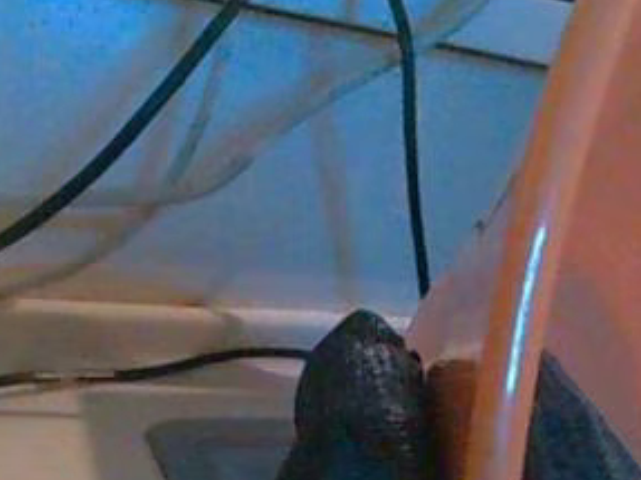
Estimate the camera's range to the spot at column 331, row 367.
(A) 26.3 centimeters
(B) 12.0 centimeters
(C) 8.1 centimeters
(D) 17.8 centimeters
C

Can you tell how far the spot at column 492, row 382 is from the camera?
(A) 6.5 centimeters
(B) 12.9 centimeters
A

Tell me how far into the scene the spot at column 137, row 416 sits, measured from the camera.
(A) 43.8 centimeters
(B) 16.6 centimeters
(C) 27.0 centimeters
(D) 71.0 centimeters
A

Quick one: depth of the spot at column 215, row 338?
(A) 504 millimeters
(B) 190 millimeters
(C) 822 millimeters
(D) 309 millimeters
A

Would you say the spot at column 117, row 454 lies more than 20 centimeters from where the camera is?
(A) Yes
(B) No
A

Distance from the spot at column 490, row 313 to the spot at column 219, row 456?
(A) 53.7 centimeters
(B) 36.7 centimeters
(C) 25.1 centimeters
B

